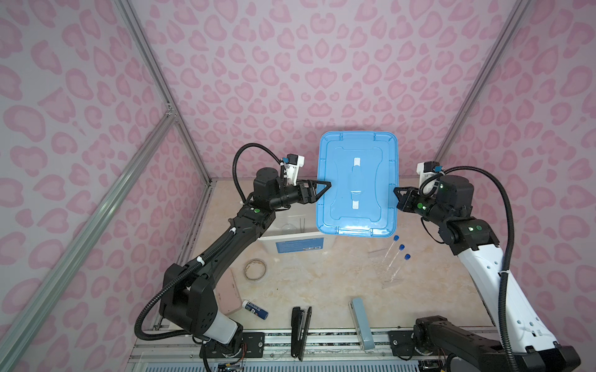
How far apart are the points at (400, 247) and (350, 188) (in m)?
0.28
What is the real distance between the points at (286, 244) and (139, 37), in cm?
84.2
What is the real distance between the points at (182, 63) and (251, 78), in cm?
24.4
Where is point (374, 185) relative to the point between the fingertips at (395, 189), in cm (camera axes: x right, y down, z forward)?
-6.4, -1.2, 0.8
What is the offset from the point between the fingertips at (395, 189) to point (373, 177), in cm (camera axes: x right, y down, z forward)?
-6.5, -3.8, 1.5
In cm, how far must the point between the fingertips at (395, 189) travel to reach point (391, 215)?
8.3
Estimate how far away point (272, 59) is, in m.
0.84
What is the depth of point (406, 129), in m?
1.05
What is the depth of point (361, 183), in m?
0.73
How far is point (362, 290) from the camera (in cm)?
86.4
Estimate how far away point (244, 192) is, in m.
0.63
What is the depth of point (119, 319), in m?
0.70
